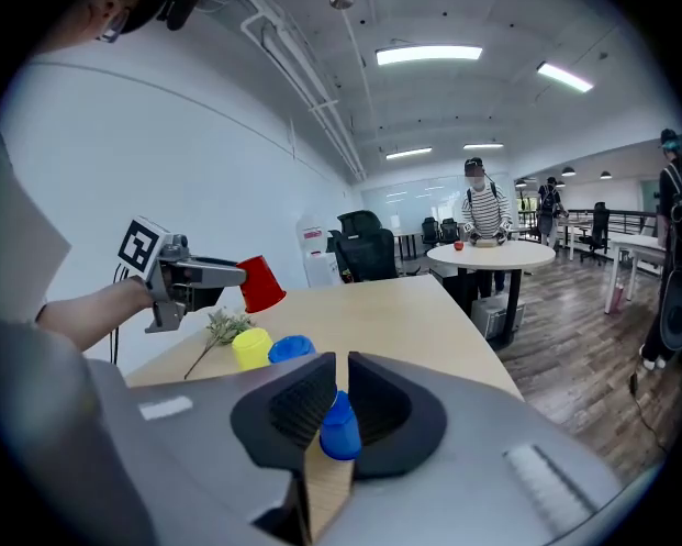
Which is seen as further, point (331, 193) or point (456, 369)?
point (331, 193)

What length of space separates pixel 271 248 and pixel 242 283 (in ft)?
3.995

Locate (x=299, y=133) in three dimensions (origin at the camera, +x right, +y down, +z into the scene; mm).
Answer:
(-629, -2097, 2013)

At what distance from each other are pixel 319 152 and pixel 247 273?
3410 mm

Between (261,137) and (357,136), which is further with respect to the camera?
(357,136)

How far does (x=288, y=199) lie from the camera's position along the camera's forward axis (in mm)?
1653

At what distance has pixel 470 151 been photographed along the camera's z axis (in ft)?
11.551

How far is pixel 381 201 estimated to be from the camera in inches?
196.10

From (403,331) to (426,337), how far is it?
2.45 inches

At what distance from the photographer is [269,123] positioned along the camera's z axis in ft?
4.456

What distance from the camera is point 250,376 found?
6.6 centimetres

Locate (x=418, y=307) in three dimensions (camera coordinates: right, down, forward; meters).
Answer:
(0.249, 0.109, 0.496)

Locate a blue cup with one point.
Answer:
(339, 429)

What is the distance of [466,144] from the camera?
3.171 metres

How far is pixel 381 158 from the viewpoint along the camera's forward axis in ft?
14.797

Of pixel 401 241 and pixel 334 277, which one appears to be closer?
pixel 334 277

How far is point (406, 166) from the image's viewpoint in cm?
440.9

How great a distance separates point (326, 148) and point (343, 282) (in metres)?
3.043
